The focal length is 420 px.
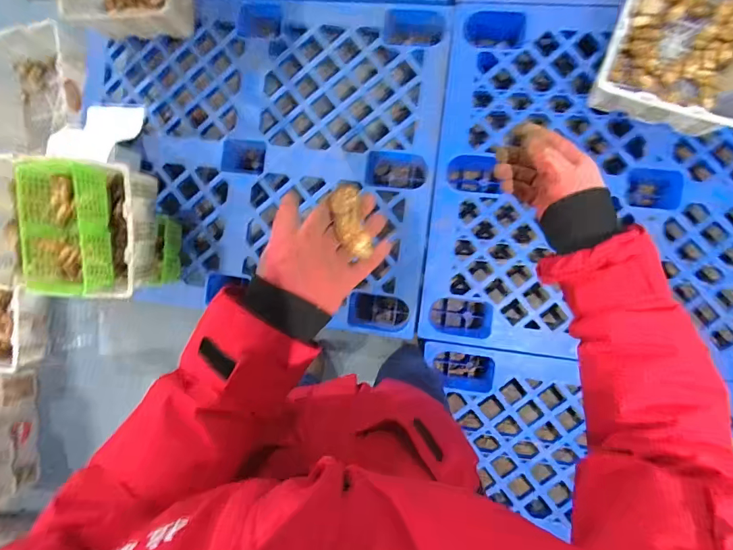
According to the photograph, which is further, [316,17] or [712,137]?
[316,17]

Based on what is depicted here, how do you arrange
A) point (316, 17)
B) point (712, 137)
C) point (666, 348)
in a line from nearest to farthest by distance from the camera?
1. point (666, 348)
2. point (712, 137)
3. point (316, 17)

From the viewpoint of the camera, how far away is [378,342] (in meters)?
1.37

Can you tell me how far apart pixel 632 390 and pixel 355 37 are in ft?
4.05

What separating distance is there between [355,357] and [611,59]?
1.08m

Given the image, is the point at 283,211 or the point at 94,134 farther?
the point at 94,134

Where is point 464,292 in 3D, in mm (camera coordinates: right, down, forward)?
(283, 52, 1214)

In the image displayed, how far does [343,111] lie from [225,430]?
3.695 feet

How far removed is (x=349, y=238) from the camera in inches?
15.89

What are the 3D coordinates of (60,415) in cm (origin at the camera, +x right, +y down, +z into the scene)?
(-115.4, 52.8, 157.9)

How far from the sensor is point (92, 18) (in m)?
1.29

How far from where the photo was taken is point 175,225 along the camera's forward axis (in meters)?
1.28

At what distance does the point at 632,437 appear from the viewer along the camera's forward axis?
0.36 metres

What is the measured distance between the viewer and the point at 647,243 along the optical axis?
378 mm

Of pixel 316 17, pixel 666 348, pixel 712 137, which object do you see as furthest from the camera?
pixel 316 17

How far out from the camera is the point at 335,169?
1.28m

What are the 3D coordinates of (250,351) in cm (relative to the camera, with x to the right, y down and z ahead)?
(-9.4, 6.2, 34.0)

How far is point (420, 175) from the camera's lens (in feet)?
4.28

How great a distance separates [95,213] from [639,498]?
1267 millimetres

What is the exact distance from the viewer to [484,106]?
3.988ft

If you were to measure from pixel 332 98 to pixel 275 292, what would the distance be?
1.06m

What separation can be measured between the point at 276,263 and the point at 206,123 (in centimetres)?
116.8
